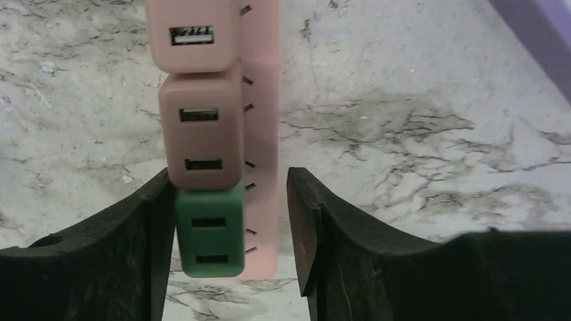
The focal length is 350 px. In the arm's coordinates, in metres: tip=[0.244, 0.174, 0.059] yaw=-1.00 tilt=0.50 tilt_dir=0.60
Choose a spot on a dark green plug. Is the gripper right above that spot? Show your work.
Dark green plug: pixel (209, 209)
Going straight down, the gripper lands at: (234, 174)
Offset right in the picture ≈ -0.008 m
Offset up in the picture ≈ 0.000 m
Picture right, in the arm's axes = (cos(yaw), sin(yaw)) = (cos(-1.00), sin(-1.00)) = (0.540, -0.841)
Picture up, in the arm's axes = (-sin(yaw), cos(yaw)) = (0.841, 0.540)
Move = offset right × picture right + offset up × picture up = -0.008 × (0.540, -0.841) + 0.000 × (0.841, 0.540) = (-0.004, 0.007) m
Goal = tip + move = (0.244, 0.174) + (-0.004, 0.007) = (0.240, 0.181) m
Distance to move = √((-0.004)² + 0.007²) = 0.008 m
Lined up (within 0.02 m)? 0.008 < 0.02, so yes
